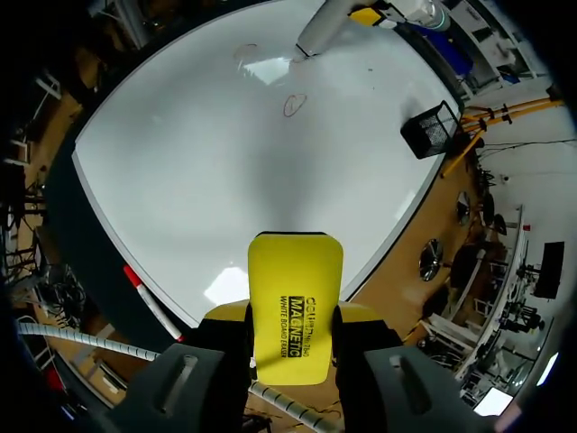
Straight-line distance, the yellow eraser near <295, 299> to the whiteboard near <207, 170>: 20.9 cm.
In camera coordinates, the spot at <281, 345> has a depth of 9.2 cm.
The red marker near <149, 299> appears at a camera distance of 20.9 cm.
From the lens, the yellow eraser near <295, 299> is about 9.2 cm away.
